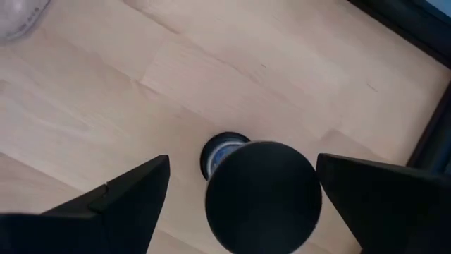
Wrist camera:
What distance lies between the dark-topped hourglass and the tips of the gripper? around 2.4 centimetres
